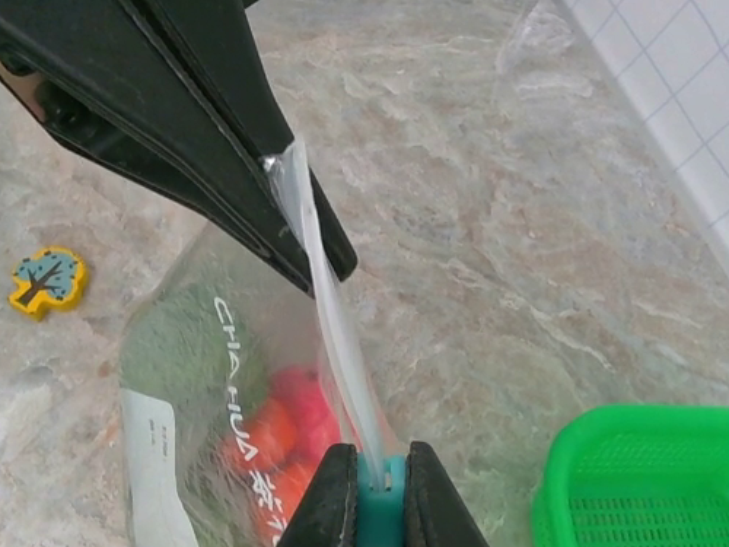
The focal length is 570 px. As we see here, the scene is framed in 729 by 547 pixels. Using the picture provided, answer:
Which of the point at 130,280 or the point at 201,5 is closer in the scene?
the point at 201,5

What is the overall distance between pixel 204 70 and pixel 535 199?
0.537 m

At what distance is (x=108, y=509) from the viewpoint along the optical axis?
0.371 metres

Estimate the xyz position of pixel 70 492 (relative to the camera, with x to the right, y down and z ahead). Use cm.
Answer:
(-19.1, 14.2, 37.1)

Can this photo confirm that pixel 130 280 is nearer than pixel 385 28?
Yes

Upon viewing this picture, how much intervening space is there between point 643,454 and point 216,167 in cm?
43.3

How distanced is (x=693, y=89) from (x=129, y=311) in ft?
2.105

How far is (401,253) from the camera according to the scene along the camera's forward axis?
516 millimetres

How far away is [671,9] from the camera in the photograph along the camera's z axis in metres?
0.650

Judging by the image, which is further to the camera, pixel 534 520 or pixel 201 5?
pixel 534 520

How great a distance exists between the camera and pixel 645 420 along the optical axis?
383 millimetres

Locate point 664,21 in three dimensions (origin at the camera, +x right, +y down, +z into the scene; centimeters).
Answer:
(35.4, -29.8, 66.1)

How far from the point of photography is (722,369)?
0.539 metres

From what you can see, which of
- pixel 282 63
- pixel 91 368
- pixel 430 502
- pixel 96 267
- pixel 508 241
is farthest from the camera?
pixel 282 63

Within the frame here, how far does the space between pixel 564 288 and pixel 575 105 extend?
10.07 inches

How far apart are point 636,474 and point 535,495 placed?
0.281ft

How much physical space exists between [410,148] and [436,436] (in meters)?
0.287

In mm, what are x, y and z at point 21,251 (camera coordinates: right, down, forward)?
(-263, -17, 436)

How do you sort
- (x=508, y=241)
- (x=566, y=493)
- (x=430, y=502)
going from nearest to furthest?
(x=430, y=502)
(x=566, y=493)
(x=508, y=241)

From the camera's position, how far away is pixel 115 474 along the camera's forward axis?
381mm

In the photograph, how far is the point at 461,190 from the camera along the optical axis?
567 millimetres

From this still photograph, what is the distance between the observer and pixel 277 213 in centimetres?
9.8

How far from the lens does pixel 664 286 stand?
571mm
